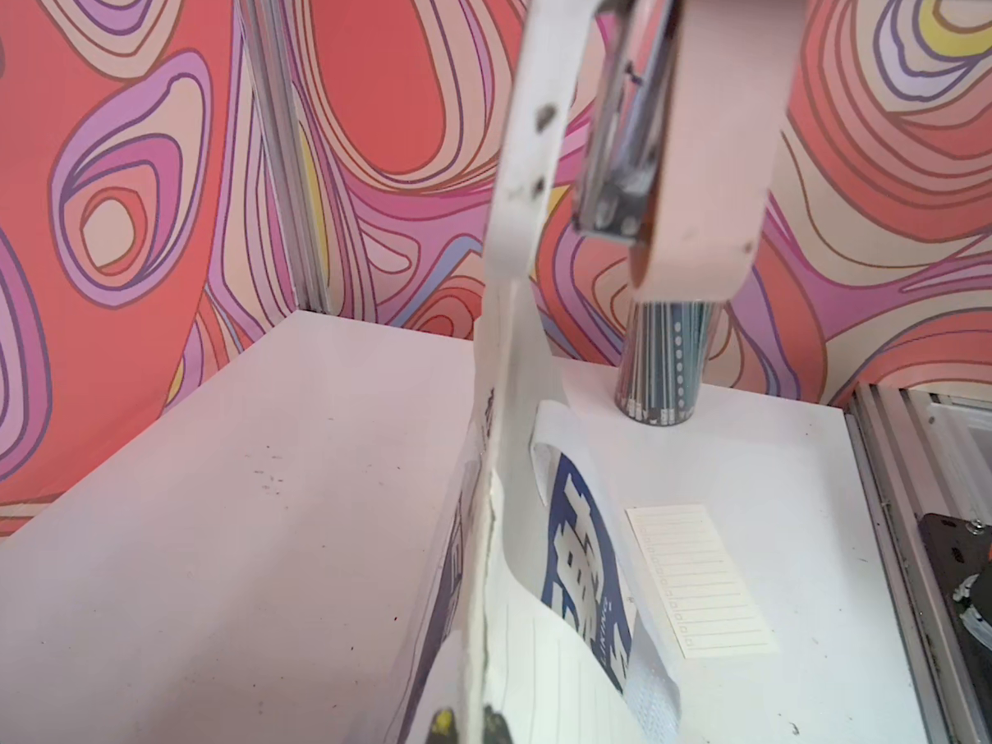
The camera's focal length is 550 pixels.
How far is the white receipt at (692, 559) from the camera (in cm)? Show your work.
Physical size ≈ 12.9 cm
Opposite edges: (670, 506), (732, 654)
Apparent size = √((732 − 670)² + (654 − 506)²) = 160 px
Distance from the camera = focal length × physical size / apparent size = 550 × 12.9 / 160 = 44.3 cm
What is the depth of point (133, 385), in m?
0.595
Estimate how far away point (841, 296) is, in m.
0.592
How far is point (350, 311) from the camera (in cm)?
84.8
